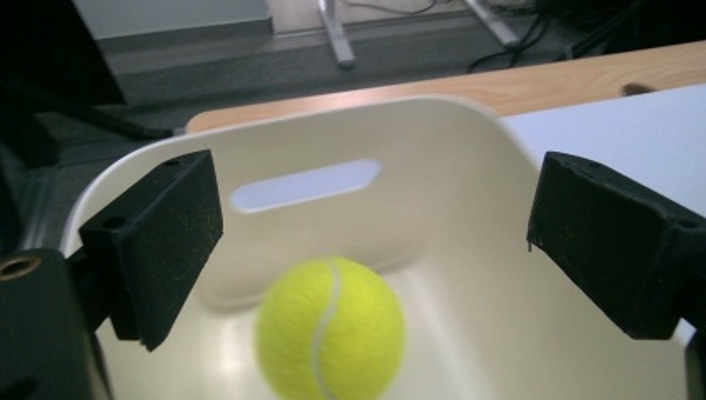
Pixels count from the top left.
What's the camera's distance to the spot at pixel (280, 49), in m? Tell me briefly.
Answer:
In camera coordinates, the spot at pixel (280, 49) has a depth of 1.582 meters.
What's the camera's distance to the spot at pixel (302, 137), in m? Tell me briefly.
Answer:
In camera coordinates, the spot at pixel (302, 137) has a depth of 0.180 meters.
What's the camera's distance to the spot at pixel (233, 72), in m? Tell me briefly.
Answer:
In camera coordinates, the spot at pixel (233, 72) has a depth of 1.477 meters.
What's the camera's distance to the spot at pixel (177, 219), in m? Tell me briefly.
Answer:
In camera coordinates, the spot at pixel (177, 219) has a depth of 0.077 meters.
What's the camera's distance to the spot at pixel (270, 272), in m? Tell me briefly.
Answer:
In camera coordinates, the spot at pixel (270, 272) has a depth of 0.252 meters.
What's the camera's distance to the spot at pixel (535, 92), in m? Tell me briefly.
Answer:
In camera coordinates, the spot at pixel (535, 92) has a depth of 0.448 meters.
